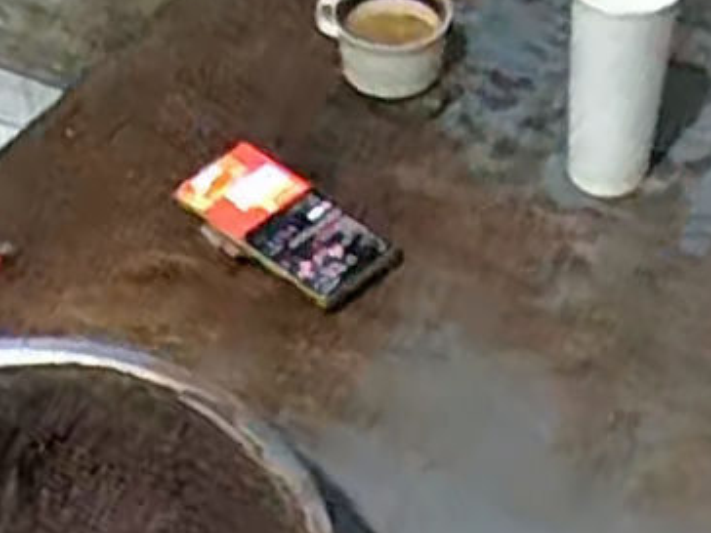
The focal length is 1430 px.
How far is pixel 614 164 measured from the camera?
1.062 m

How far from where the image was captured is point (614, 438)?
911 mm

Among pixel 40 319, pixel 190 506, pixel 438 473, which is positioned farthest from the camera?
pixel 40 319

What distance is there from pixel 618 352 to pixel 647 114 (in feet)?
0.574

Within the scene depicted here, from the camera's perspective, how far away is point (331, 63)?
3.776ft

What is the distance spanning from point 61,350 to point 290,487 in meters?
0.158

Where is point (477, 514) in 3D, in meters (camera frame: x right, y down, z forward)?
(0.074, 0.149, 0.855)

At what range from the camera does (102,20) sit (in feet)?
6.919

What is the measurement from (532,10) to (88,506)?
0.605 meters

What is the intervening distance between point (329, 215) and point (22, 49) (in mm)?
1313

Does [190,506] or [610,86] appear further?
[610,86]

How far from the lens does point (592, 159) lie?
1063mm

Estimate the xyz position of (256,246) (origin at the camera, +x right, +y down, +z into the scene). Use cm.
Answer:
(-6.9, -1.3, 101.8)

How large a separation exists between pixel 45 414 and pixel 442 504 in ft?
0.803

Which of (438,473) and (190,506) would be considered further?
(438,473)

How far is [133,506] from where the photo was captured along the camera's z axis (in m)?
0.781

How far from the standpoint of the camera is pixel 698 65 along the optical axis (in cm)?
115.2

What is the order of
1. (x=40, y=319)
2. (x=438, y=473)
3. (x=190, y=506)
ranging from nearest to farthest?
(x=190, y=506) < (x=438, y=473) < (x=40, y=319)

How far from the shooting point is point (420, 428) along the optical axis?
91.9 centimetres

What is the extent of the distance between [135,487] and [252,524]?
0.253 feet

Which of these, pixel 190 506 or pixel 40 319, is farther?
pixel 40 319

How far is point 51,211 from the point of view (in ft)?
3.459

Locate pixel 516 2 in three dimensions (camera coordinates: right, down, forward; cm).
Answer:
(13.2, -21.5, 119.8)
